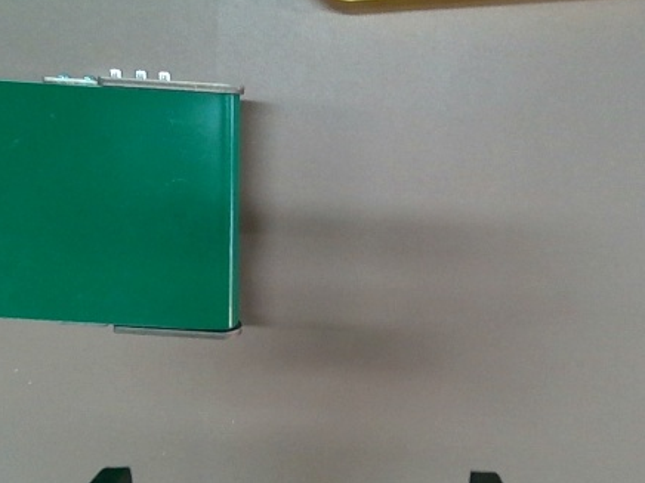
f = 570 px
**Question:** How far is the point at (490, 418) from me, looking through this camera?
**Answer:** 0.460 metres.

**Question:** Camera-to-point at (348, 154) range?
**Answer:** 0.415 metres.

**Question:** What distance separates the point at (154, 463) from the camera?
**Answer:** 0.484 metres.

**Question:** Seen from the camera, which is farther off, the point at (514, 240) or the point at (95, 191)?
**Answer:** The point at (514, 240).

